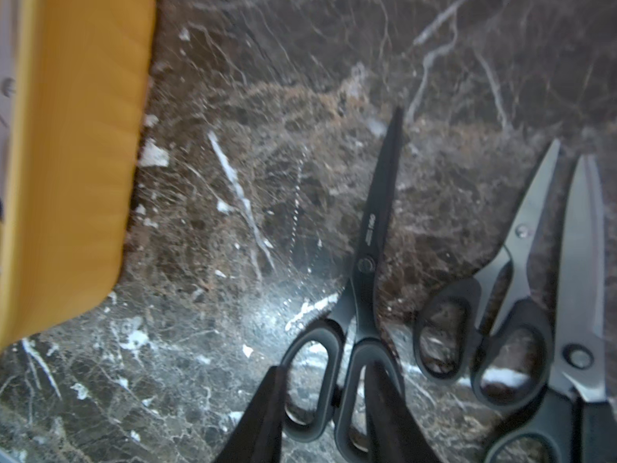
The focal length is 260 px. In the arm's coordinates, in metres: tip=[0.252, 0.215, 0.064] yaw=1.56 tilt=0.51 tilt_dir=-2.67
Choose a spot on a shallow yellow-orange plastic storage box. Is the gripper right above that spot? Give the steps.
Shallow yellow-orange plastic storage box: at (84, 45)
Going straight down, the gripper lands at: (345, 327)
Offset right in the image ≈ -0.112 m
Offset up in the image ≈ 0.128 m
Image right, in the arm's axes = (cos(yaw), sin(yaw)) = (cos(1.56), sin(1.56)) = (0.011, 1.000)
Image up, in the arm's axes = (-sin(yaw), cos(yaw)) = (-1.000, 0.011)
Move = offset right × image right + offset up × image up = -0.112 × (0.011, 1.000) + 0.128 × (-1.000, 0.011) = (-0.129, -0.111) m
Goal = tip + move = (0.252, 0.215) + (-0.129, -0.111) = (0.123, 0.104) m
Distance to move = √((-0.129)² + (-0.111)²) = 0.170 m
Lined up (within 0.02 m)? 0.170 ≥ 0.02, so no
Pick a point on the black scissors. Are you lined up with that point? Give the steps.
Black scissors: at (327, 330)
Going straight down, the gripper lands at: (345, 327)
Offset right in the image ≈ -0.009 m
Offset up in the image ≈ -0.002 m
Image right, in the arm's axes = (cos(yaw), sin(yaw)) = (cos(1.56), sin(1.56)) = (0.011, 1.000)
Image up, in the arm's axes = (-sin(yaw), cos(yaw)) = (-1.000, 0.011)
Move = offset right × image right + offset up × image up = -0.009 × (0.011, 1.000) + (-0.002) × (-1.000, 0.011) = (0.002, -0.009) m
Goal = tip + move = (0.252, 0.215) + (0.002, -0.009) = (0.254, 0.206) m
Distance to move = √(0.002² + (-0.009)²) = 0.009 m
Lined up (within 0.02 m)? 0.009 < 0.02, so yes
